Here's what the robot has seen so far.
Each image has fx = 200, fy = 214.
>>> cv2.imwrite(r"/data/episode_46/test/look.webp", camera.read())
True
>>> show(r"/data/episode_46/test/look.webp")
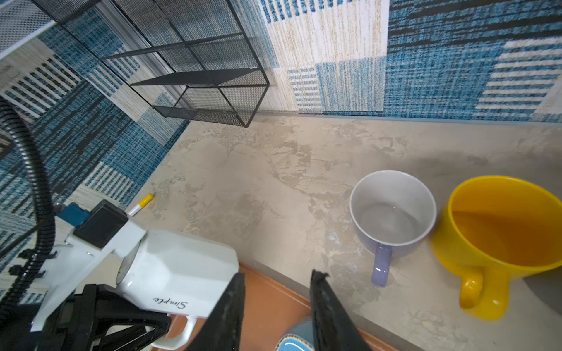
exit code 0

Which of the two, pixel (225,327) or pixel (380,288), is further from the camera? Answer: Pixel (380,288).
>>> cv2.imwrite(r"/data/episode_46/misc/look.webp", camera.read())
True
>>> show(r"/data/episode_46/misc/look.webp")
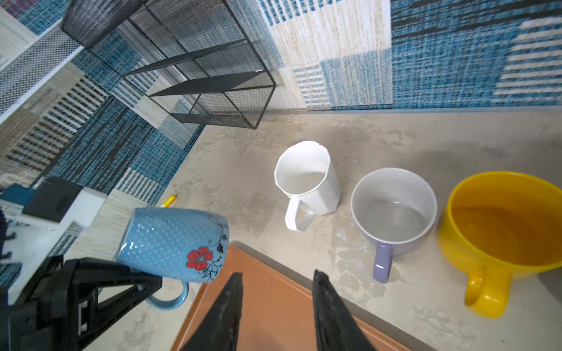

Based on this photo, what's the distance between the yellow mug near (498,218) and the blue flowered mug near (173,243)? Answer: 37.1 centimeters.
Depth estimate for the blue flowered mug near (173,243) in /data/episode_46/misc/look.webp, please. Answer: 21.7 centimeters.
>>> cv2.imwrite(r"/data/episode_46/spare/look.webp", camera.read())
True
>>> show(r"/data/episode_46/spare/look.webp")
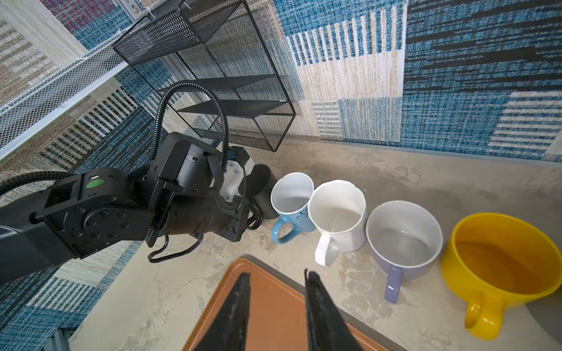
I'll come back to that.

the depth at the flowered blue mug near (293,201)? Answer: 40.8 centimeters.
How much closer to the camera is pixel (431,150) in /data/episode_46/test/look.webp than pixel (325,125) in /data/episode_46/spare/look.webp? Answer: 20.1 centimeters.
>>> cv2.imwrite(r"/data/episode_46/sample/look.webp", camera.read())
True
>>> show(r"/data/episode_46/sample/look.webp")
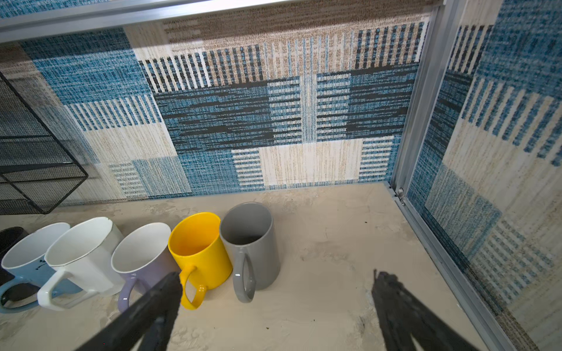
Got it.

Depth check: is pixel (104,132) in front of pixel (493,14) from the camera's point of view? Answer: No.
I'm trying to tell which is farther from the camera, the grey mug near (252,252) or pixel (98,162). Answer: Pixel (98,162).
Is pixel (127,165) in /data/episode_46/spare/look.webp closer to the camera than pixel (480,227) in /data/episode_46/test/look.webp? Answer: No.
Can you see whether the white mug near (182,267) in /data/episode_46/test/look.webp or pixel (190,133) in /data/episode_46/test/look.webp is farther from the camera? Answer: Pixel (190,133) in /data/episode_46/test/look.webp.
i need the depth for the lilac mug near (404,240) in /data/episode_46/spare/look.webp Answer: 32.7 centimeters.
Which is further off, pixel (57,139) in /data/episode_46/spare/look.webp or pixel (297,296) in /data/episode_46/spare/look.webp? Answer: Pixel (57,139) in /data/episode_46/spare/look.webp.
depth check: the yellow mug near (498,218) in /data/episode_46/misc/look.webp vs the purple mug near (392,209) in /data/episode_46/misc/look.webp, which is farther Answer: The purple mug.
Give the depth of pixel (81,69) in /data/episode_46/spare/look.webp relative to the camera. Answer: 46.9 centimeters.
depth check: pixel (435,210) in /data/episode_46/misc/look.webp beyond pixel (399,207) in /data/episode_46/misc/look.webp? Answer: No.
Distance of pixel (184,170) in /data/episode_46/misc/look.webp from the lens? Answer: 64.2 centimeters.
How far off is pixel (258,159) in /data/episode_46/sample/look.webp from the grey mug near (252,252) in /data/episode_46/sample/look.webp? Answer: 27.9 centimeters.
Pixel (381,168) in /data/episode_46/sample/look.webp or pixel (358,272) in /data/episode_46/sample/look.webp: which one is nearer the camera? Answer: Pixel (358,272) in /data/episode_46/sample/look.webp.
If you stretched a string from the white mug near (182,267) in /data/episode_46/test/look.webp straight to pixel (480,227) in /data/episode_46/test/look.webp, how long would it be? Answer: 35.5 centimeters.
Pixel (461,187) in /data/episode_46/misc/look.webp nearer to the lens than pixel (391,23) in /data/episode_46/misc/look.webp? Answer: Yes.
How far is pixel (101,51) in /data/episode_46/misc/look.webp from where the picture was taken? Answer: 52.7 centimeters.
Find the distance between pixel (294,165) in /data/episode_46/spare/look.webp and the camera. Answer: 53.3 centimeters.
